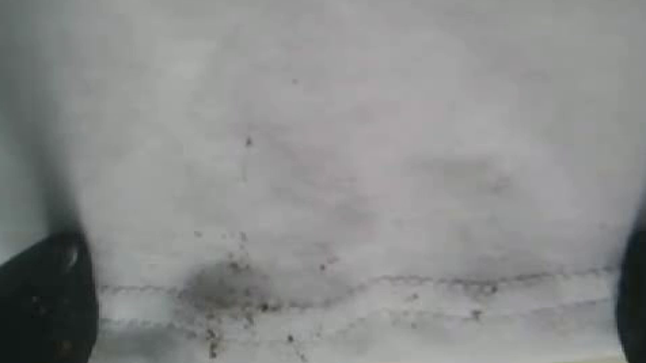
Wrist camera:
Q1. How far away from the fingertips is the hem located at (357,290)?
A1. 0.2 centimetres

